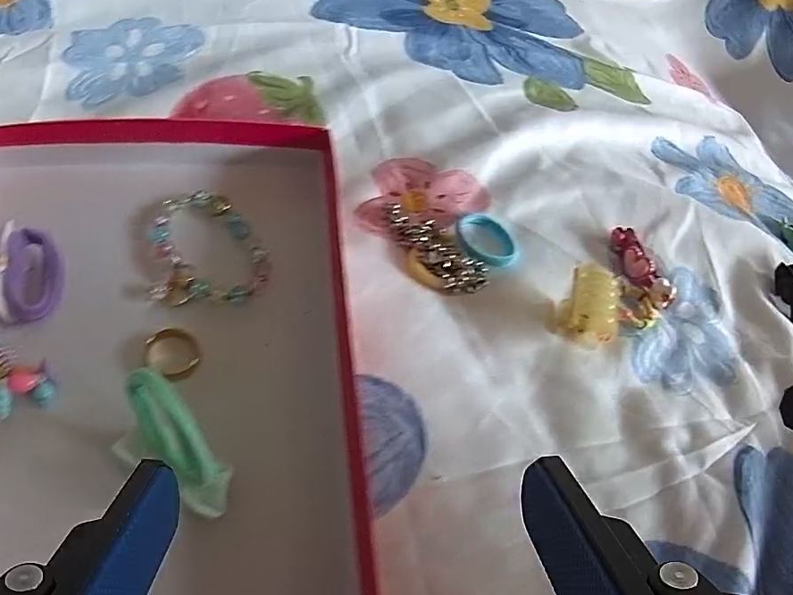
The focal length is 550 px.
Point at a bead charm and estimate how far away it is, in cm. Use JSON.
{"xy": [179, 287], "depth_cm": 23.6}
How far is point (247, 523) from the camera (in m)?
0.181
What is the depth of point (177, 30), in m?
0.385
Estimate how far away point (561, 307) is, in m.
0.276
